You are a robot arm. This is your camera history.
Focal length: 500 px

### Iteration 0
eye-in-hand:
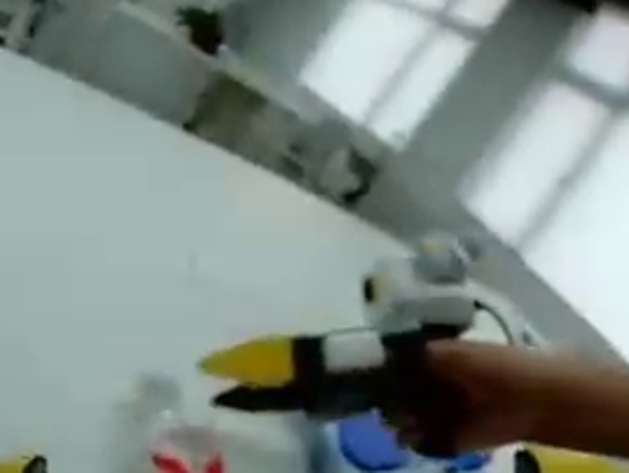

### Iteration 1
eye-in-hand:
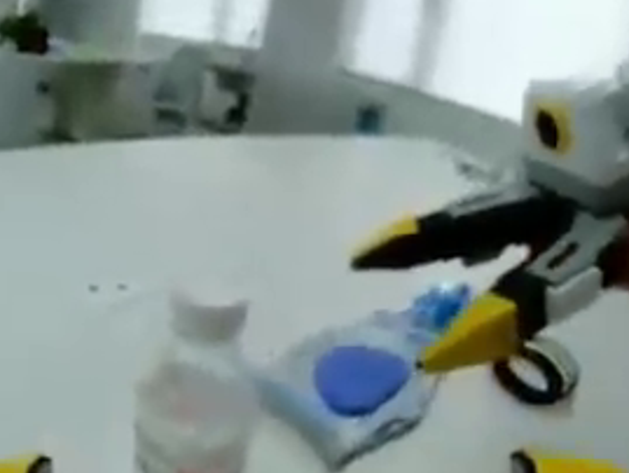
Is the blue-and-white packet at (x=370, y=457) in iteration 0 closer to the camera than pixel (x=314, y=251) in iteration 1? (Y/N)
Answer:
Y

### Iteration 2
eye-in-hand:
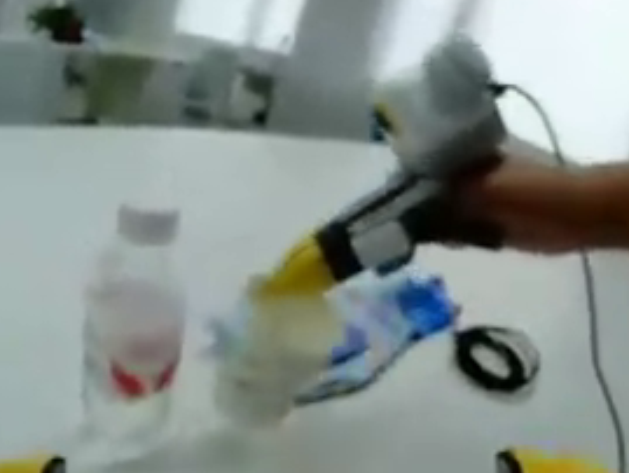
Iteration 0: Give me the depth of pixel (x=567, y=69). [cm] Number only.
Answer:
279.5
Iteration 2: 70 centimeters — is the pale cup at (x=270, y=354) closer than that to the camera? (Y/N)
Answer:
Y
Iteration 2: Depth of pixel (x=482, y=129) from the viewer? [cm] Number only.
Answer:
28.0
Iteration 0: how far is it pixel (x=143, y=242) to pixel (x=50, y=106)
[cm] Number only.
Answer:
35.5
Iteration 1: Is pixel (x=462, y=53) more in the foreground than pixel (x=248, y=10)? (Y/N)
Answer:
Y
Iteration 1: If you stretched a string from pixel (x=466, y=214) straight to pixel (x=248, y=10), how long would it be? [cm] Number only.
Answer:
349.4
